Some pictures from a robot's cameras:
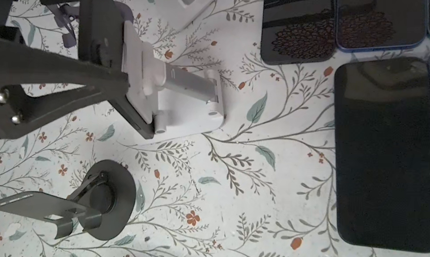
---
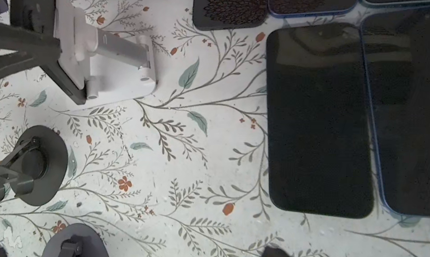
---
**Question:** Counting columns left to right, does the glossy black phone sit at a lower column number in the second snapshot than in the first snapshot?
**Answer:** Yes

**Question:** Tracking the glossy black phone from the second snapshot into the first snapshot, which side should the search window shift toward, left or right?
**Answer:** Right

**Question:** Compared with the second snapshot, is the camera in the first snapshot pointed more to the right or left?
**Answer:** Left

